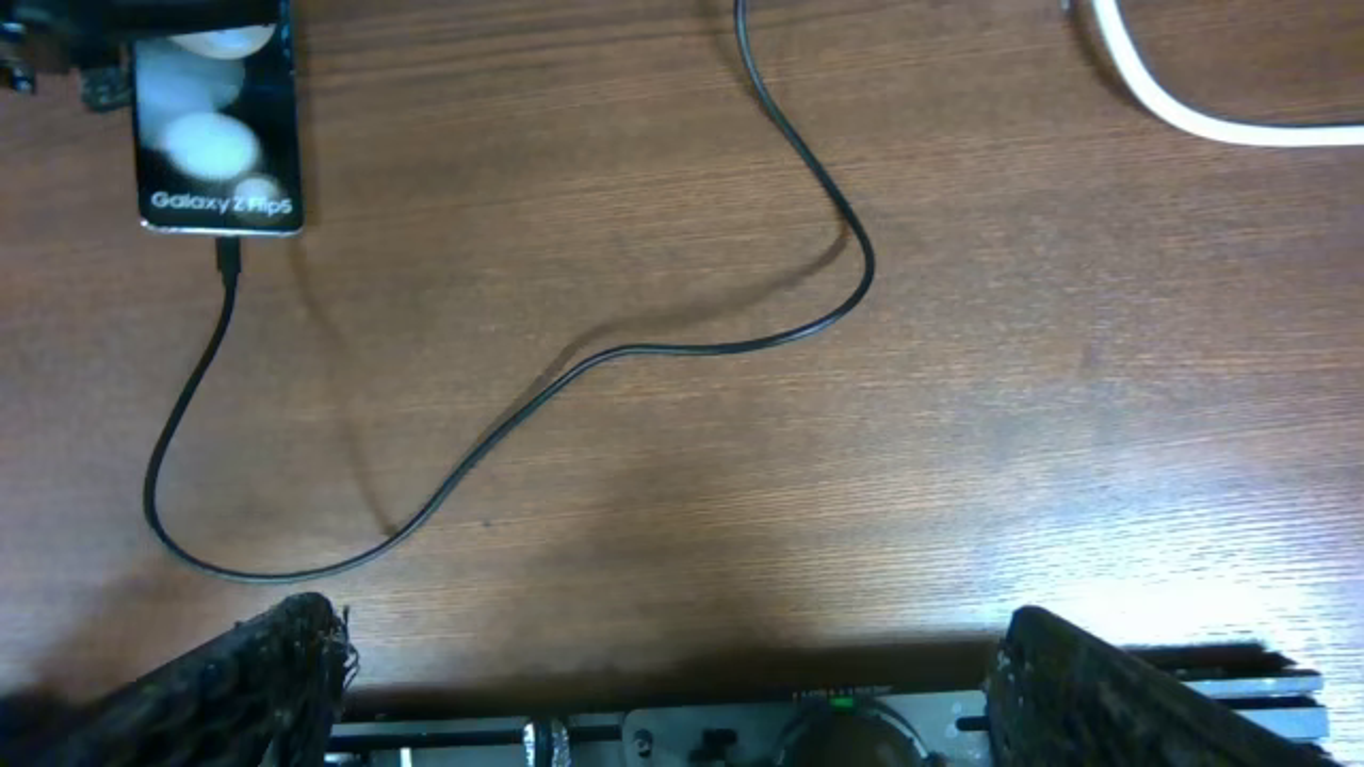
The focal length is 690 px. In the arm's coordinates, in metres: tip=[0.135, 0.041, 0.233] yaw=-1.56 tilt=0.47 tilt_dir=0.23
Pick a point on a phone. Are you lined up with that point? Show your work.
Phone: pixel (216, 103)
Where the gripper would land: (734, 471)
Error right in the picture ≈ -0.258 m
Error up in the picture ≈ 0.183 m
Picture right, in the arm's axes = (cos(yaw), sin(yaw)) = (cos(-1.56), sin(-1.56)) = (0.011, -1.000)
Picture up, in the arm's axes = (-sin(yaw), cos(yaw)) = (1.000, 0.011)
Move = error right × picture right + error up × picture up = -0.258 × (0.011, -1.000) + 0.183 × (1.000, 0.011) = (0.180, 0.260) m
Target = tip + move = (0.135, 0.041) + (0.180, 0.260) = (0.315, 0.301) m
Distance to move = √(0.180² + 0.260²) = 0.316 m
Lined up (within 0.02 m)? 0.316 ≥ 0.02, so no
